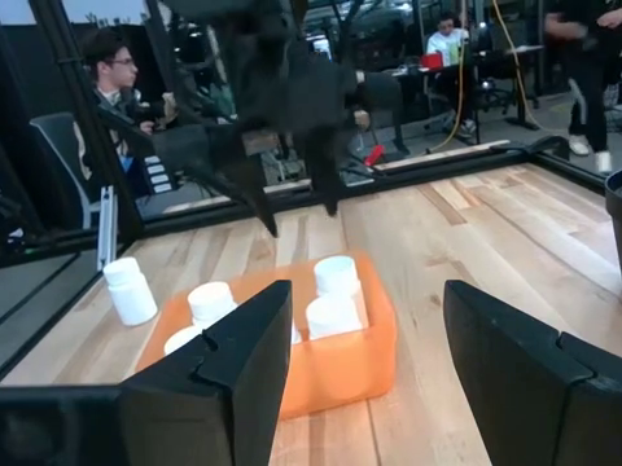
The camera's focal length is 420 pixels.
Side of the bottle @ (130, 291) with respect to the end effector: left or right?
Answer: left
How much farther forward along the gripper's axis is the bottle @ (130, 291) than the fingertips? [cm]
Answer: 31.7
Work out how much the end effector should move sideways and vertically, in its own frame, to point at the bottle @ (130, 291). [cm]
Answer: left by 24.1; down by 17.0
